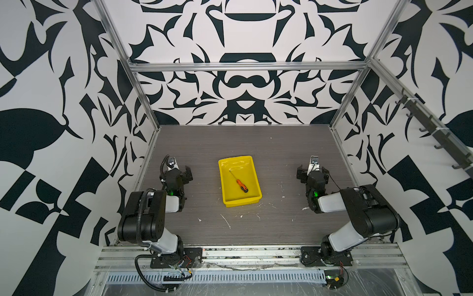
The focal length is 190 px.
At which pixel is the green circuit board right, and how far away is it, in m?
(334, 280), 0.712 m
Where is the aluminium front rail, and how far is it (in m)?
(389, 257), 0.766 m
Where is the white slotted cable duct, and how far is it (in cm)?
(301, 276), 71.6 cm
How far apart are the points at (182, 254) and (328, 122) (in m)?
1.160
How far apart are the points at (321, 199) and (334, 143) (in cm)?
59.6
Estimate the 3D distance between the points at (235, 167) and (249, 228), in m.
0.316
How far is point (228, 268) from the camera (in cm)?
73.0
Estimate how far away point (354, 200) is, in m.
0.500
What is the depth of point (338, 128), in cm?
126.5
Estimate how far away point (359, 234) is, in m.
0.484
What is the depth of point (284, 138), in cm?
119.6
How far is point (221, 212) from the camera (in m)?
0.885
